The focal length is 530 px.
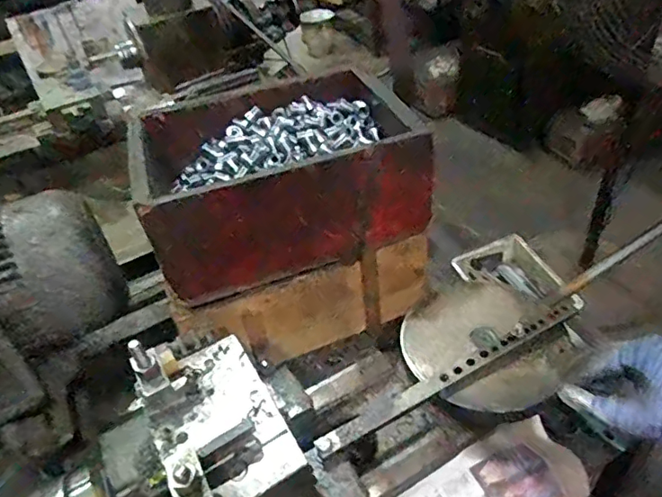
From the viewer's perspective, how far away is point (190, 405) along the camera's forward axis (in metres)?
0.529

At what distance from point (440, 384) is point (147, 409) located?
295 mm

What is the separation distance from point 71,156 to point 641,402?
1.201m

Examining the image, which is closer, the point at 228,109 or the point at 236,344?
the point at 236,344

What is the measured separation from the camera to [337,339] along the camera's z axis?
0.790m

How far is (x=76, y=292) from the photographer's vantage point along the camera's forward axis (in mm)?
665

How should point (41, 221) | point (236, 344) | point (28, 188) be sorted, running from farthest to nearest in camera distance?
point (28, 188) → point (41, 221) → point (236, 344)

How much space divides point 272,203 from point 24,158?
32.92 inches

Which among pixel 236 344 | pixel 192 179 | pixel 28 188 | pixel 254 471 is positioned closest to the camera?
pixel 254 471

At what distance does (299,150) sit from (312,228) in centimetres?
11.8

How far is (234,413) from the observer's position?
1.690 feet

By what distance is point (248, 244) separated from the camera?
2.114ft

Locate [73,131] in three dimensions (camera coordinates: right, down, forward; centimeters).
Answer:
(-55.3, -25.1, 116.5)

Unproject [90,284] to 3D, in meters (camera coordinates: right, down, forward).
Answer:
(-0.296, 0.044, 0.668)

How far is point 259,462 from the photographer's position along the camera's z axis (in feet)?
1.561

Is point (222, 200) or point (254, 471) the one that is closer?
point (254, 471)

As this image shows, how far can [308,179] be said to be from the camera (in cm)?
62.0

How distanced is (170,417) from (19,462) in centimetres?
27.5

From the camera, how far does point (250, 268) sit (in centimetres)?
66.3

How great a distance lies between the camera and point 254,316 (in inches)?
27.55

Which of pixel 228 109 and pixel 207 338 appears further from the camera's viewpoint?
pixel 228 109

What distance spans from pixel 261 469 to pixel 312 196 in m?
0.309

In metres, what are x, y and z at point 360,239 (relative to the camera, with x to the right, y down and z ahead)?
(0.039, -0.011, 0.707)
